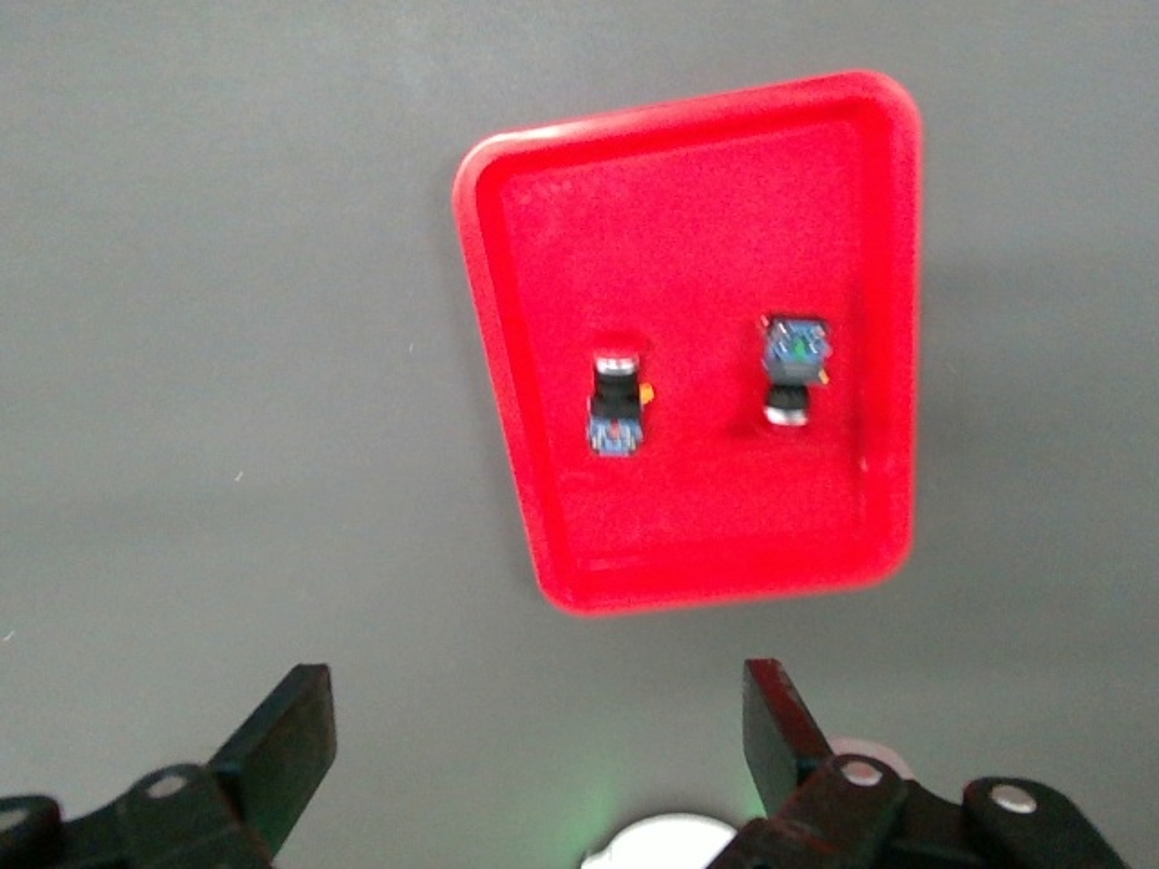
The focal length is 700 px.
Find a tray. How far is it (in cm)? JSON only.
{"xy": [725, 238], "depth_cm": 43.8}
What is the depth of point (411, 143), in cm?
41.8
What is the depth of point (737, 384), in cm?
47.4
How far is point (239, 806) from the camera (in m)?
0.113
